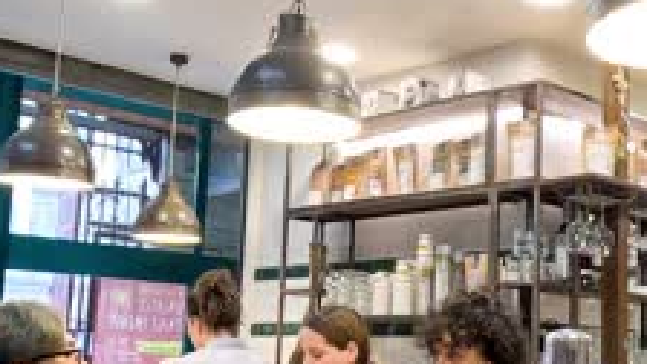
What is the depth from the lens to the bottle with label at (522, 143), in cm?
476.6
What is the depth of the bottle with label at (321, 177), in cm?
580.1
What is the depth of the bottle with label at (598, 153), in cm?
456.2
